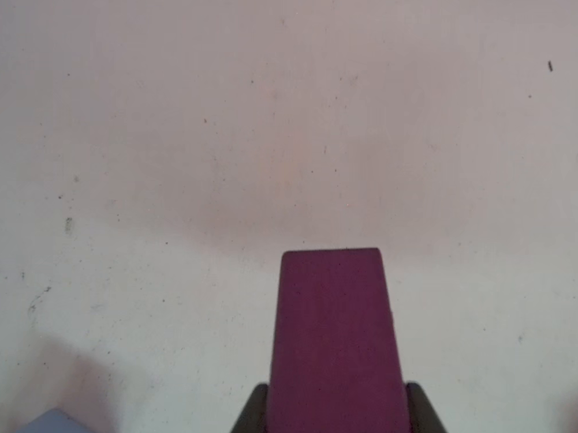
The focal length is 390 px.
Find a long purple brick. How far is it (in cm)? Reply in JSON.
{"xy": [336, 419], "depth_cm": 7.8}
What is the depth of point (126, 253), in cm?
16.0
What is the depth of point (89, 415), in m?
0.150
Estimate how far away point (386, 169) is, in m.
0.174
